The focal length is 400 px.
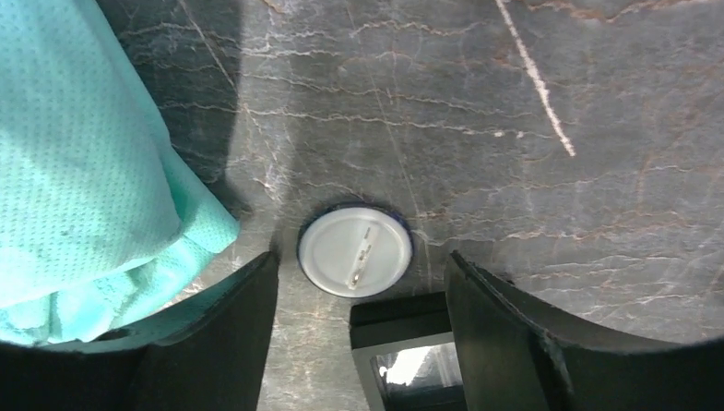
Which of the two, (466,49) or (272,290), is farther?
(272,290)

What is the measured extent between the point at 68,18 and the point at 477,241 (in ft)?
0.44

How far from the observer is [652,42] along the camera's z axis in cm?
11.5

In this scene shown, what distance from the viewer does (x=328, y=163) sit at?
132 mm

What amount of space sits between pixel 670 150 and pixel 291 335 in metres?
0.16

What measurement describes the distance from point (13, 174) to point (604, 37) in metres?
0.15

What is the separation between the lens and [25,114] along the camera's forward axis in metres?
0.08

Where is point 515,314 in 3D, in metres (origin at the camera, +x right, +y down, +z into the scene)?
(0.033, 0.024, 0.086)

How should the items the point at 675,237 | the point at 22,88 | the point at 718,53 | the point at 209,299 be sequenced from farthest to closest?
the point at 675,237 > the point at 718,53 > the point at 209,299 > the point at 22,88

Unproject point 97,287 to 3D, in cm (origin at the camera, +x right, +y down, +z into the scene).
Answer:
(-8.5, 2.7, 12.8)

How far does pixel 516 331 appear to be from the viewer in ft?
0.26

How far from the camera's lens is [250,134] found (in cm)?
12.7

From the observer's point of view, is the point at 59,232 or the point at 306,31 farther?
the point at 306,31

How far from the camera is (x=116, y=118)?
9.0cm

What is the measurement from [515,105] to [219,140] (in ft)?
0.31

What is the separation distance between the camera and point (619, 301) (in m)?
0.17

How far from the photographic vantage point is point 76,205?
90 millimetres

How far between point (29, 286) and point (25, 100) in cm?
4.7

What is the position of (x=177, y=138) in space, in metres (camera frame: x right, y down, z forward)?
(-0.058, -0.021, 0.127)

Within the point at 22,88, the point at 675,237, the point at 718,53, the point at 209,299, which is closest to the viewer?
the point at 22,88

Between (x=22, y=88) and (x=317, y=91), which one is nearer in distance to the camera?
(x=22, y=88)

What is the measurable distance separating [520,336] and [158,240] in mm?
97

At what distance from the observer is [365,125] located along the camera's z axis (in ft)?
0.41
